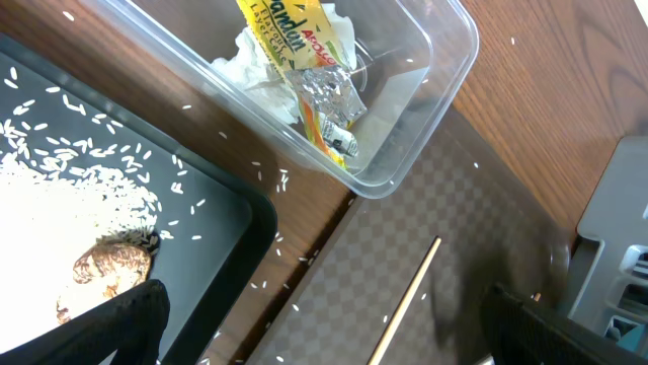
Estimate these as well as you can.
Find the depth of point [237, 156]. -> 25 cm
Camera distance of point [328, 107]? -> 23 cm
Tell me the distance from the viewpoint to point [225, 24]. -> 24 cm
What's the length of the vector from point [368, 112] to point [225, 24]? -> 12 cm
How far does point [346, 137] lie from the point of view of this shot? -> 21 cm
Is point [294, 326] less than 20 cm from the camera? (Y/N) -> N
